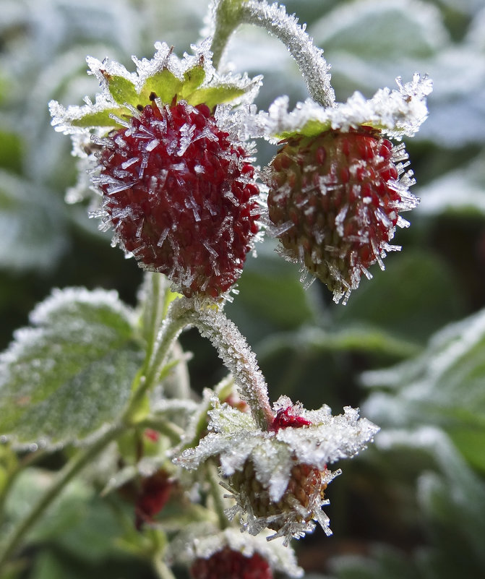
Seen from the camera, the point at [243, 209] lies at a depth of 83 mm.
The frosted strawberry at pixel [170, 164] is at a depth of 81 mm.
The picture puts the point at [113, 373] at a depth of 109 mm.
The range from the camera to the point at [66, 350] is 111 mm.
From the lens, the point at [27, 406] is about 106 mm away.
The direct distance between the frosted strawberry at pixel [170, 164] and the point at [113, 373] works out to 35 mm.
